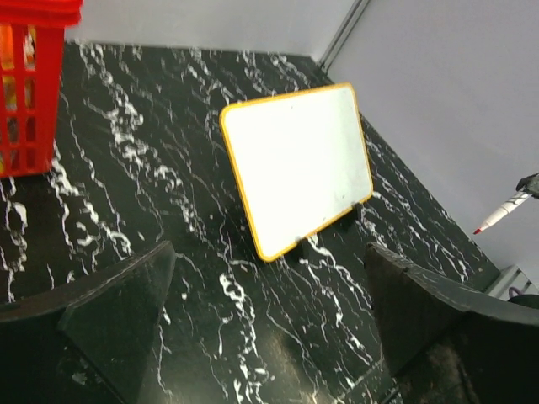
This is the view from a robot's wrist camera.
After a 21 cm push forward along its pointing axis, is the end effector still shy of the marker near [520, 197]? no
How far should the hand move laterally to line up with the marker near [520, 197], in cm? 23.8 cm right
